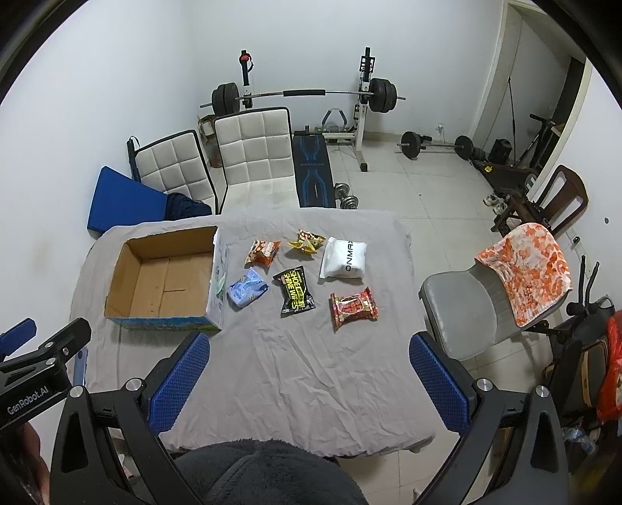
[request] Is point (445, 208) or point (414, 441) the nearer one?
[reply] point (414, 441)
[request] For this photo, is point (385, 211) or point (376, 390) closer to the camera?
[reply] point (376, 390)
[request] How much distance separates the camera from point (404, 202)? Give it in cm.
[reply] 175.4
[request] Estimate the distance from the camera to point (134, 301). Give it in cm.
[reply] 56.6
[request] Give me the range from the camera to point (187, 236). Give it in cm.
[reply] 58.8
[request] Point (376, 390) and point (187, 236): distance? Give it in cm.
[reply] 60.8
